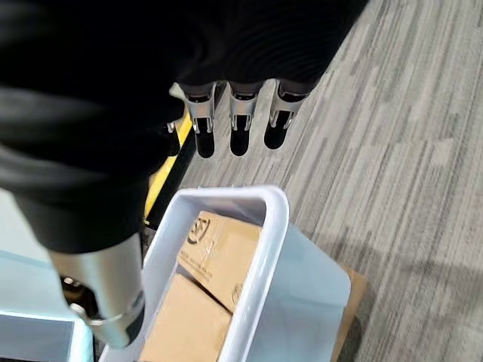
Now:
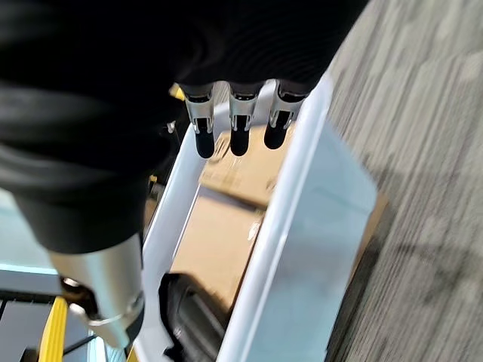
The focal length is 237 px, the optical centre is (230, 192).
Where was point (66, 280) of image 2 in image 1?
on the gripper
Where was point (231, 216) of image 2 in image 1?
[205, 305]
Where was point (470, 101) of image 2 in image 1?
[442, 187]
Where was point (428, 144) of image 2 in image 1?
[403, 226]
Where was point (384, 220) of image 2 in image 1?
[364, 302]
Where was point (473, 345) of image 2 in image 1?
out of view
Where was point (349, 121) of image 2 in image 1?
[330, 190]
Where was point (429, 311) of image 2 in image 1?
out of view
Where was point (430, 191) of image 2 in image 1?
[407, 276]
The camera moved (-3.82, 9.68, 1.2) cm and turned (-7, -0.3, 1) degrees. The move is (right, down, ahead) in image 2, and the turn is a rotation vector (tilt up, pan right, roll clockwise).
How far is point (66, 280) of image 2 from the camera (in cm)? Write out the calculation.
In image 1: it moves with the camera, so can't triangulate
Estimated depth ~ 7.0 cm
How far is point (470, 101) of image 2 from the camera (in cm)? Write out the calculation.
In image 1: (442, 187)
Lens distortion: small
Without the rotation = (442, 187) rotated by (7, 0.3, -1) degrees = (446, 154)
Shift in y = 154 - 101 = 53 px
Pixels from centre = 154 - 192 = -38 px
Depth = (focal length * move down - pixels from centre * move ahead) / shift = (237 * 9.68 - (-38) * 1.2) / 53 = (2294.16 - (-45.6)) / 53 = 2339.76 / 53 = 44.1 cm
